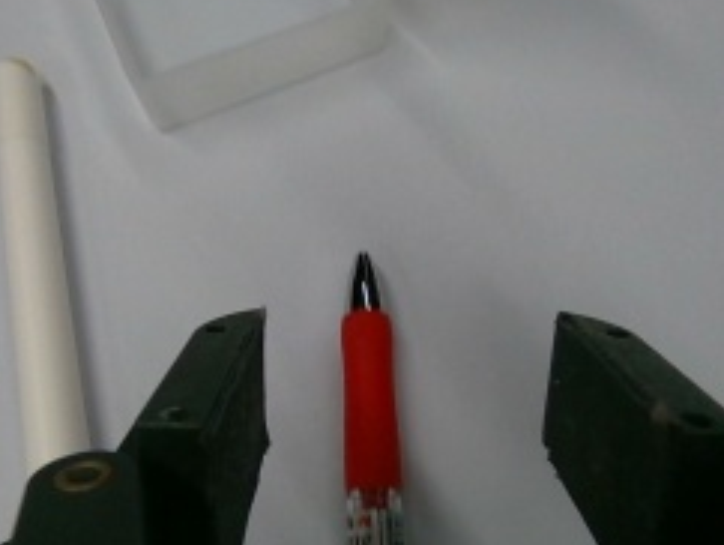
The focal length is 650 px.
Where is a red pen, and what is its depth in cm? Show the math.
Location: (372, 447)
Edges: (346, 462), (400, 460)
Apparent span = sqrt((400 - 346)^2 + (462 - 460)^2) = 54 px
Actual span: about 1.1 cm
Depth = focal length * actual span / apparent span = 650 * 1.1 / 54 = 13.2 cm
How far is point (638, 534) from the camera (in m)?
0.075
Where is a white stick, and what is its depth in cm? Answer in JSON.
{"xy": [52, 393], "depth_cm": 14.4}
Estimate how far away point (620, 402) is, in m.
0.079
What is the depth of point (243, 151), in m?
0.174
